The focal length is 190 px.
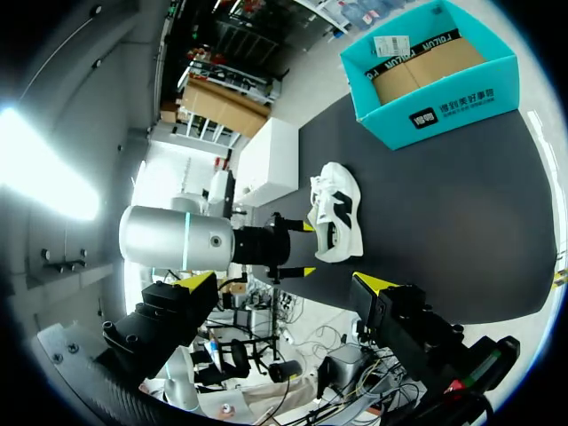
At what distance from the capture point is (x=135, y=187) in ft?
11.73

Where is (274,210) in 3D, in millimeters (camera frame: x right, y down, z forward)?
(-50, 7, 875)

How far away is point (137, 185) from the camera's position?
11.849ft

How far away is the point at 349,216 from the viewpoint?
1.519ft

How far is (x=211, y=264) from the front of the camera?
27.0cm

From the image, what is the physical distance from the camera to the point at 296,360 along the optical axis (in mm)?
1524

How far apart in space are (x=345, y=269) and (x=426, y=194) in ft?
0.95

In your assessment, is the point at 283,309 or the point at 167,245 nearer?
the point at 167,245

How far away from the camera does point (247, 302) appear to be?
2346 mm

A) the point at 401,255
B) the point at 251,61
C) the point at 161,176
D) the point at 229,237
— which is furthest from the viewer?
the point at 161,176

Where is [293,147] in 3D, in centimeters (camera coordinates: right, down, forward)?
(3.3, -25.9, 76.4)

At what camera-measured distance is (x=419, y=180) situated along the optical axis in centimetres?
34.2

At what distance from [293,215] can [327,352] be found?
4.554 ft

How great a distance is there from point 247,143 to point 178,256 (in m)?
4.27

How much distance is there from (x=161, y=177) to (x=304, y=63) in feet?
13.78

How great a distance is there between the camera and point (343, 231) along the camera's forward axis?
1.421 ft

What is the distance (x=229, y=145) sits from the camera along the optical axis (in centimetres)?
503.2

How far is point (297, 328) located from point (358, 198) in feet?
5.63

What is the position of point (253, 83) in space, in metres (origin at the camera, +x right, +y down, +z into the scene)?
(-0.616, -2.413, 3.003)

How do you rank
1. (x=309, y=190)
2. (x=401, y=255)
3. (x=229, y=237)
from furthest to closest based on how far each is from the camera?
(x=309, y=190), (x=401, y=255), (x=229, y=237)

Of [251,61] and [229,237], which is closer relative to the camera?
[229,237]

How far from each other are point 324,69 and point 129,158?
4.86 metres

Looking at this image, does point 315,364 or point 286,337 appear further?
point 286,337
